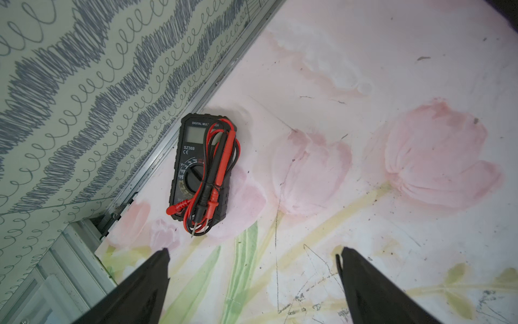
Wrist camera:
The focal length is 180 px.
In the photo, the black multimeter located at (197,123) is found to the left of the gripper.
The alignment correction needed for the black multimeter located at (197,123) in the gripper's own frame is 69 mm left and 25 mm up.
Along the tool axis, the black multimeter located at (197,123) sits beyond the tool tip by 146 mm.
